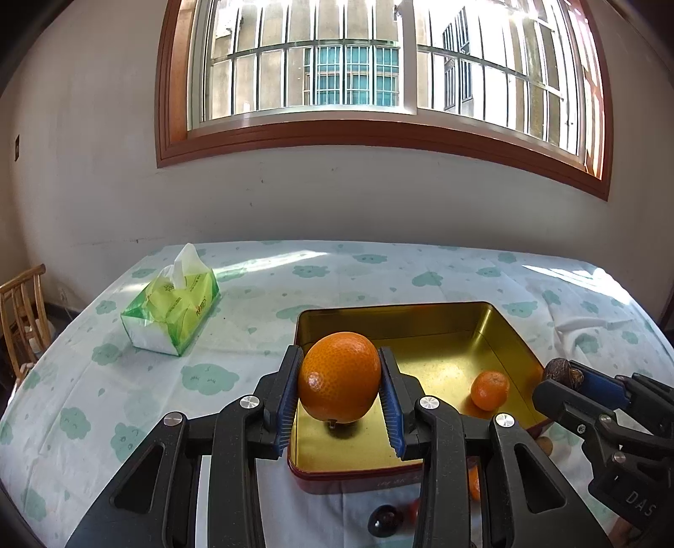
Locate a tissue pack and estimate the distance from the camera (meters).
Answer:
(171, 312), 0.260 meters

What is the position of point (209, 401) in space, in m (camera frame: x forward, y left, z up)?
(0.216, 0.128, -0.116)

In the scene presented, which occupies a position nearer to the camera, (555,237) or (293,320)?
(293,320)

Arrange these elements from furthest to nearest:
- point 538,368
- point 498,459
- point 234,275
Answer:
1. point 234,275
2. point 538,368
3. point 498,459

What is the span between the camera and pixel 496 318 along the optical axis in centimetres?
26.9

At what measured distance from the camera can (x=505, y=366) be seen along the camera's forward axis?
0.814ft

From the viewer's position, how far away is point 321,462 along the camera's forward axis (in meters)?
0.173

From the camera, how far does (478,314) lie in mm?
292

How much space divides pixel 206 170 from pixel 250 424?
0.750m

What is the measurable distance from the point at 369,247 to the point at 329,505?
0.484m

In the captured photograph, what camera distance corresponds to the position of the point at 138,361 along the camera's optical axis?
0.806 feet

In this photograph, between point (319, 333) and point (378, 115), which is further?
point (378, 115)

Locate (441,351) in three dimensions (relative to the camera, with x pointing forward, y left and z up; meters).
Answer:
(0.284, -0.122, -0.078)

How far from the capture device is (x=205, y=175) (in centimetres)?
62.6

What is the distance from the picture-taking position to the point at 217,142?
1.877ft

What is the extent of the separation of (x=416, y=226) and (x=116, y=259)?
1157 millimetres

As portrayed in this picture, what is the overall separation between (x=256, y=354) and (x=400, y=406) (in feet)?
0.771

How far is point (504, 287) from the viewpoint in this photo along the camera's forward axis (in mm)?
410
